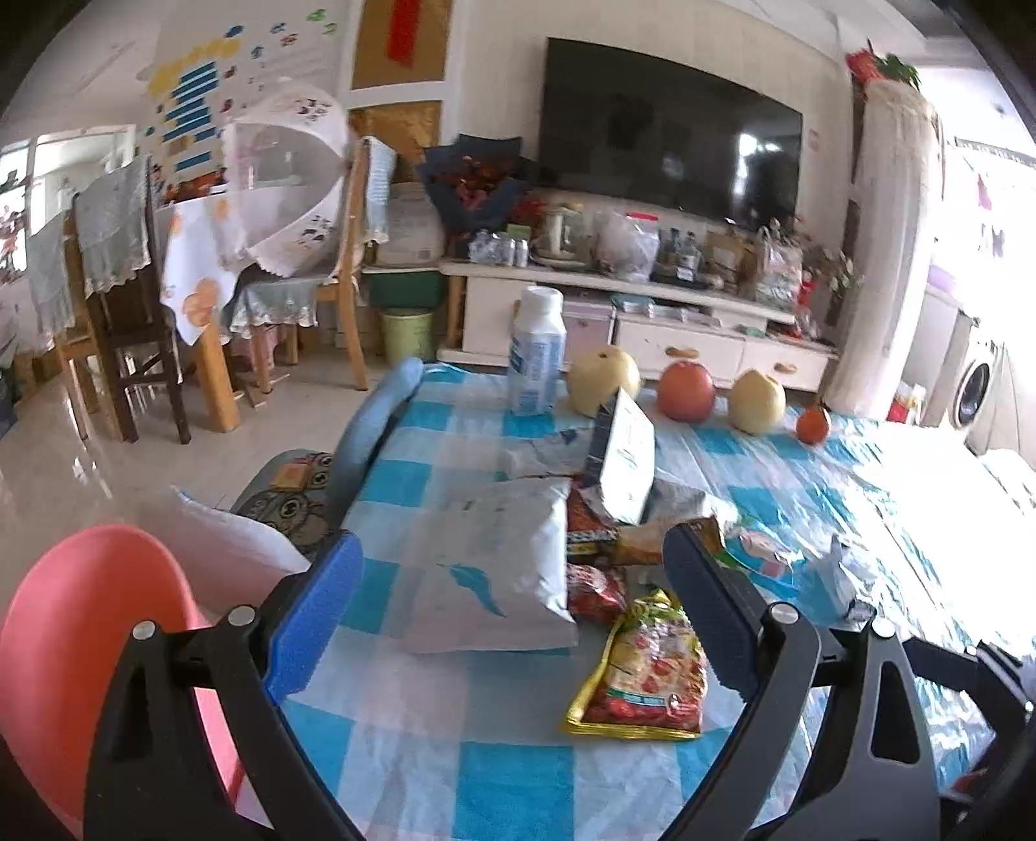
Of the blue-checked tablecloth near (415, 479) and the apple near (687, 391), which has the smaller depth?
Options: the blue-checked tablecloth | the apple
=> the blue-checked tablecloth
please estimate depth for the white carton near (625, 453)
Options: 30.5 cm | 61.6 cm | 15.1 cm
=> 30.5 cm
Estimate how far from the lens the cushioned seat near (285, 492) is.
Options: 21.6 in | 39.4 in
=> 21.6 in
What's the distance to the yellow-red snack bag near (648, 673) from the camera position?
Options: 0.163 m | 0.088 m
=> 0.163 m
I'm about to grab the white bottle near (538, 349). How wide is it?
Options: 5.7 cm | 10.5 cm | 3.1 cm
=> 5.7 cm
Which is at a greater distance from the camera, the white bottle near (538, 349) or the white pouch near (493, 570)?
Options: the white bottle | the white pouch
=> the white bottle
